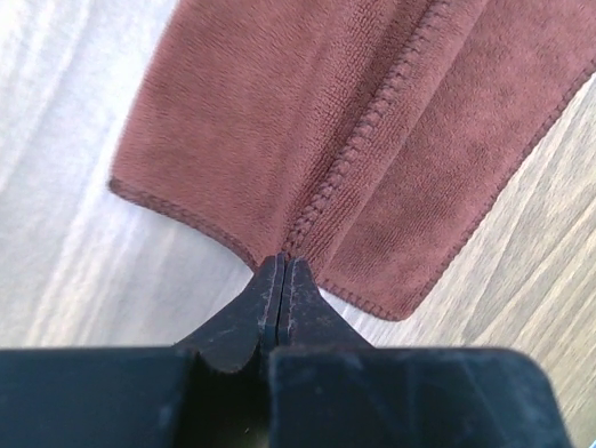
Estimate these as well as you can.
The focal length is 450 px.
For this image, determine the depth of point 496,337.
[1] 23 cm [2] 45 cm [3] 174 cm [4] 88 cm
[1] 23 cm
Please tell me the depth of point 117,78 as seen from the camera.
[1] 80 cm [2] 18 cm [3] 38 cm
[2] 18 cm
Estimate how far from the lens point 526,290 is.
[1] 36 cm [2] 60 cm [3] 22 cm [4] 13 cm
[3] 22 cm
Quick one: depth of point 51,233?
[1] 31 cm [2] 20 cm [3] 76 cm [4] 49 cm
[2] 20 cm
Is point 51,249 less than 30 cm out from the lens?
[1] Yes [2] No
[1] Yes
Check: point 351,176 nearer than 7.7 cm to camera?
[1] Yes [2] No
[2] No
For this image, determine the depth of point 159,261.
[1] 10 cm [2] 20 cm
[2] 20 cm
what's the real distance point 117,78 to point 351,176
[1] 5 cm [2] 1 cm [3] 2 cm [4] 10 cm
[4] 10 cm
